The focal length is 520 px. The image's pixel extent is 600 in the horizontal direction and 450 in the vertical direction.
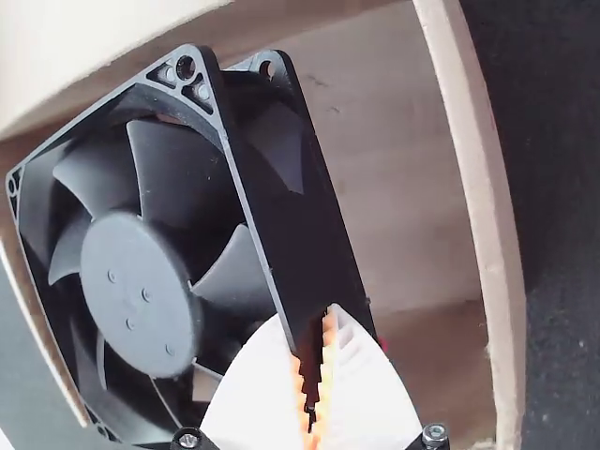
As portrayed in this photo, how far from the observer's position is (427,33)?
0.316 ft

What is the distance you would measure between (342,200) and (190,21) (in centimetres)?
11.1

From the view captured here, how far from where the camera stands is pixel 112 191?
141 millimetres

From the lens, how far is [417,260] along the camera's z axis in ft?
0.67

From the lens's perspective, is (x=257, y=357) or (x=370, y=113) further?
(x=370, y=113)

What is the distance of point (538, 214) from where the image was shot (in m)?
0.18

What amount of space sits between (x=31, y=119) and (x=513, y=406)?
0.17 m

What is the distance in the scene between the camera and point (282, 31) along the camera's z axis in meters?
0.17

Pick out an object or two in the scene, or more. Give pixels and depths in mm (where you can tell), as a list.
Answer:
- box walls [468, 187]: 105 mm
- fan [178, 263]

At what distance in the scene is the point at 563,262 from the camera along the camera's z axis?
184 millimetres

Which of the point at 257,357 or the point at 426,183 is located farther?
the point at 426,183

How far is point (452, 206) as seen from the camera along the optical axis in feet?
0.62

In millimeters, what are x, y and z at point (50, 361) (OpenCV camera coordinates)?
(-103, 50, 178)

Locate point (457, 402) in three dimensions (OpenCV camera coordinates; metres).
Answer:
(0.045, 0.049, 0.140)

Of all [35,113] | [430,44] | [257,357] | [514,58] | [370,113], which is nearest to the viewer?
[430,44]

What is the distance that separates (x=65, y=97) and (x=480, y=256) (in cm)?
12.8

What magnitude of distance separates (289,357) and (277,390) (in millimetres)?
11

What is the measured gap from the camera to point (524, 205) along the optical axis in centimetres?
18.4
